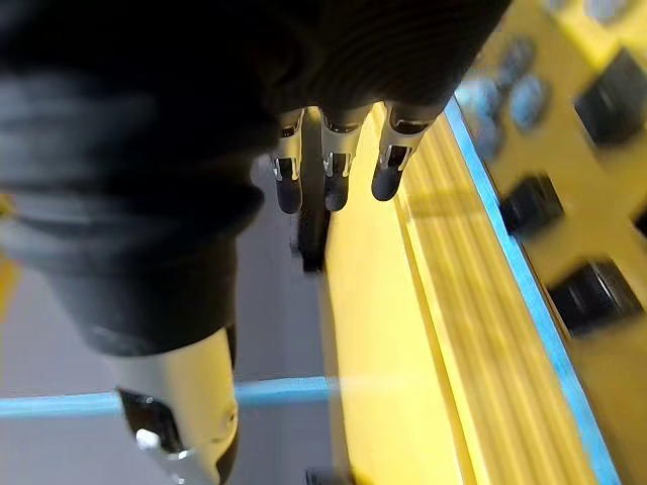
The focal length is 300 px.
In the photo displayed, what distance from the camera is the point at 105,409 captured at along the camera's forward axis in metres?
0.748

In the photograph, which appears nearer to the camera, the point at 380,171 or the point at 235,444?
the point at 235,444

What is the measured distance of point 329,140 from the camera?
12.9 centimetres

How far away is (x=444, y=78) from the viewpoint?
76mm

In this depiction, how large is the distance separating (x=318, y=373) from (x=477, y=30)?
32.38 inches

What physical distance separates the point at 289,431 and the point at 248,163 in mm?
812

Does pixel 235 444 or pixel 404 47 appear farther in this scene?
pixel 235 444

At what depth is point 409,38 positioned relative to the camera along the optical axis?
6.3 cm

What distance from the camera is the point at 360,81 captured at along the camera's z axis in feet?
0.230

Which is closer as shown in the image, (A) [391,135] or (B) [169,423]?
(B) [169,423]

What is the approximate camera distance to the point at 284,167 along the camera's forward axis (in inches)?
5.32

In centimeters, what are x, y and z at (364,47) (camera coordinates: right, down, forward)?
(1.0, -4.3, 6.2)

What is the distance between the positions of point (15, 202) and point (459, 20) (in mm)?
91

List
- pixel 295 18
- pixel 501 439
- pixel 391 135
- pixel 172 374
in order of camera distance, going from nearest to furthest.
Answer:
pixel 295 18 < pixel 172 374 < pixel 391 135 < pixel 501 439

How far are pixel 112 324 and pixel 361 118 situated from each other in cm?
8.3

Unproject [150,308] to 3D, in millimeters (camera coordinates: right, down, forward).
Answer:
(-35, 11, 64)

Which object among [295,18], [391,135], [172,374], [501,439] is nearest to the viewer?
[295,18]

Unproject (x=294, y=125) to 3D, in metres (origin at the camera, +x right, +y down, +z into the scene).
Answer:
(-0.007, -0.044, 0.105)

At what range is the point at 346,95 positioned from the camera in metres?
0.073

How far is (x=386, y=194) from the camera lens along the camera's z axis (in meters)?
0.153

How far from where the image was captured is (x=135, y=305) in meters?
0.063
